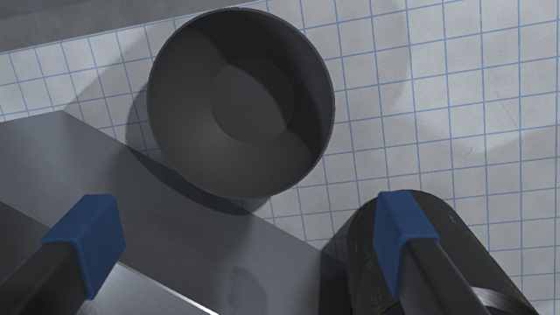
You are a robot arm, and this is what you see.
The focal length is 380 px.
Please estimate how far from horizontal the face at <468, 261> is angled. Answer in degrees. 90°
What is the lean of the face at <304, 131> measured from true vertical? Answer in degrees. 39°
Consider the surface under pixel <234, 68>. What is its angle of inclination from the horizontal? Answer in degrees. 0°
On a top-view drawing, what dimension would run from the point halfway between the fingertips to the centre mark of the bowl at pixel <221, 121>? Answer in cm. 3.0 cm
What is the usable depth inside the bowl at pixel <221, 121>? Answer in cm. 3.6 cm
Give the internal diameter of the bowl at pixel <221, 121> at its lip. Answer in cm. 9.9 cm
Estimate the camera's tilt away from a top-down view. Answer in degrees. 17°
